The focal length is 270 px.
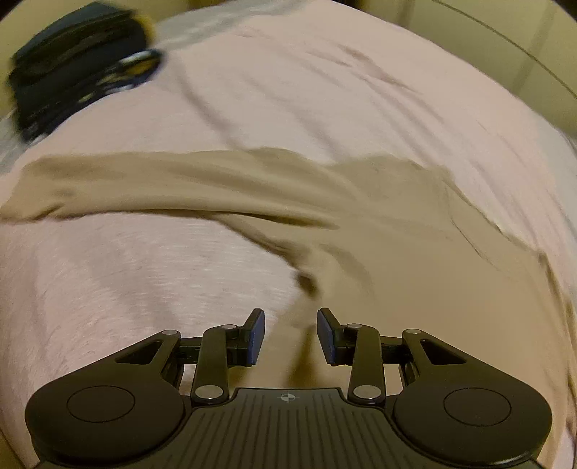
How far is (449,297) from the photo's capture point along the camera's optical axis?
0.583 ft

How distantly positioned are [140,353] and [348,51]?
1.800ft

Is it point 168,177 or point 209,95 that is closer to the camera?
point 168,177

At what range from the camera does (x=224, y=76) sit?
311 millimetres

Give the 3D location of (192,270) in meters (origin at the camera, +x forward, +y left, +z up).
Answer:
(0.175, 0.065, -0.017)

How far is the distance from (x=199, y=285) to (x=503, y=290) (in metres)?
0.268

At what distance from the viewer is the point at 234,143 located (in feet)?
0.786

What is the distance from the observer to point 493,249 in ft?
0.683

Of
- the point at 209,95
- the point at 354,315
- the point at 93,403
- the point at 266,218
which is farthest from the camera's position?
the point at 209,95

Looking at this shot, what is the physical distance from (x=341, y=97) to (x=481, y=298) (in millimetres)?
286

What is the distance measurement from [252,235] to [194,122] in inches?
6.35

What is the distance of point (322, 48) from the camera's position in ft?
1.274

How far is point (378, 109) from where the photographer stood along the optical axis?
296 mm

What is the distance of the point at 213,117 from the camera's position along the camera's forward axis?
25.9cm

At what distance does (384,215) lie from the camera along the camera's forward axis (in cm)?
21.1

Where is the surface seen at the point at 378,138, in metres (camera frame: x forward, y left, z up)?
(0.265, -0.104, 0.120)

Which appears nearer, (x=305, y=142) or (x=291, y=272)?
(x=291, y=272)

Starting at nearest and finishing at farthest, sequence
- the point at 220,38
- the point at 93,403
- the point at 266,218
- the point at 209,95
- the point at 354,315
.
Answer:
1. the point at 93,403
2. the point at 354,315
3. the point at 266,218
4. the point at 209,95
5. the point at 220,38

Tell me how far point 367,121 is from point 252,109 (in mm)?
137

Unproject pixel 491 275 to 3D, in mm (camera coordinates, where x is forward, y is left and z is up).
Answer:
(192, -196, -29)

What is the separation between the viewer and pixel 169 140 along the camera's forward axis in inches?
9.31

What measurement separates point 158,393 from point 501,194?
1.262 ft
